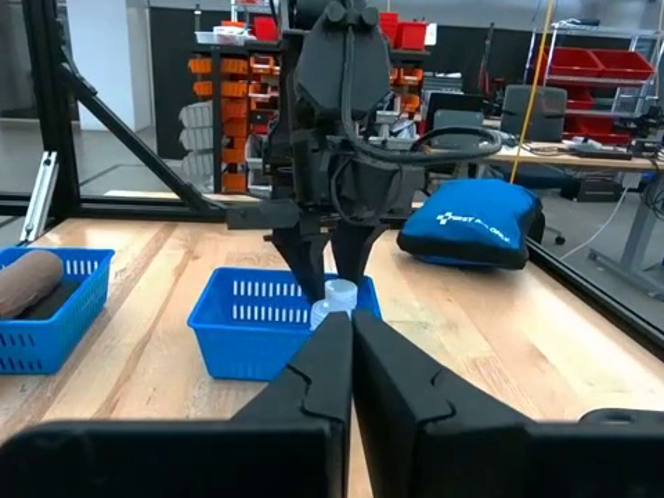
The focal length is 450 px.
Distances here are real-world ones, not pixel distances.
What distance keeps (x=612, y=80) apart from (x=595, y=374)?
398.2 cm

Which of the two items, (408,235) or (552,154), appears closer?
(408,235)

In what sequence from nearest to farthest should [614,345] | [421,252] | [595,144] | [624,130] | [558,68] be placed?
[614,345], [421,252], [595,144], [624,130], [558,68]

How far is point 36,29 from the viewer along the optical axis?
1.934 feet

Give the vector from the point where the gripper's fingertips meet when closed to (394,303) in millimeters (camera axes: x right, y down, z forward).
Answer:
(67, 42, 404)

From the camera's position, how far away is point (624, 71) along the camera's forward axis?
3.619 m

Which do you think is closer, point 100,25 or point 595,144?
point 595,144

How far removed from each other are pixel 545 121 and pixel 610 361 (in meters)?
2.958

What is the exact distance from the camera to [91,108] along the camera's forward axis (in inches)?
25.51

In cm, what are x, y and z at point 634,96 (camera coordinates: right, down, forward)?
(232.3, -117.9, 362.2)

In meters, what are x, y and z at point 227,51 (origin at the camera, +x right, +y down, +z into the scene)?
(-0.582, -1.092, 2.462)

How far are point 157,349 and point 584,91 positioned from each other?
13.620 feet

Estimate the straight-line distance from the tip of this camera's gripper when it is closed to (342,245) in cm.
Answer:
31.2

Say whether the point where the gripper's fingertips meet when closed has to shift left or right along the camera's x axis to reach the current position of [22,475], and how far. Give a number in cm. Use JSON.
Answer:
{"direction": "left", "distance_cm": 2.8}

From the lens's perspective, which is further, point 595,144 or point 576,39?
point 576,39

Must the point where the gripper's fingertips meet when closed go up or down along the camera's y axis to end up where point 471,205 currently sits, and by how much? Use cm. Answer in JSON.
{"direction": "up", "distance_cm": 7.9}

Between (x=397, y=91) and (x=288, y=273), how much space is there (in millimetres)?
1999

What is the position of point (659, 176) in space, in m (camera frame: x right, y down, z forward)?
(1.801, -0.401, 2.600)

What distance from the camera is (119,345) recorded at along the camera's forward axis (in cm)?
39.2

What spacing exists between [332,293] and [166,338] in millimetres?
164

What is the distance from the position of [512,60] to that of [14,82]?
4366mm

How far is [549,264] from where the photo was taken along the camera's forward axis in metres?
0.645

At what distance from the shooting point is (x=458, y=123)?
2.201 m

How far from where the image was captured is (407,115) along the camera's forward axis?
90.25 inches

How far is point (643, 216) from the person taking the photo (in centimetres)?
270.5

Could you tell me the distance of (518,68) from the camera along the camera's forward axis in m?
3.621

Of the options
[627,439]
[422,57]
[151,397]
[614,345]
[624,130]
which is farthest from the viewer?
[624,130]
